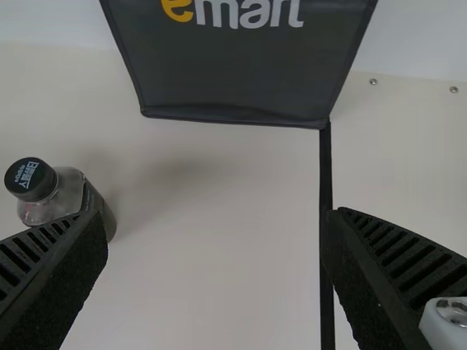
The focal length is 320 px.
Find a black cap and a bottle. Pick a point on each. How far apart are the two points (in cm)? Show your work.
Black cap: at (30, 179), depth ≈ 29.0 cm
Bottle: at (50, 193), depth ≈ 30.3 cm
Offset across the image ≈ 1.7 cm
Depth offset = 30.3 − 29.0 = 1.3 cm
Distance = √(offset across the image² + depth offset²) = √(1.7² + 1.3²) = 2.1 cm
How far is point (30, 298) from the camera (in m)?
0.072
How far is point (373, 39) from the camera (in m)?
0.506
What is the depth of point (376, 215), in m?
0.461
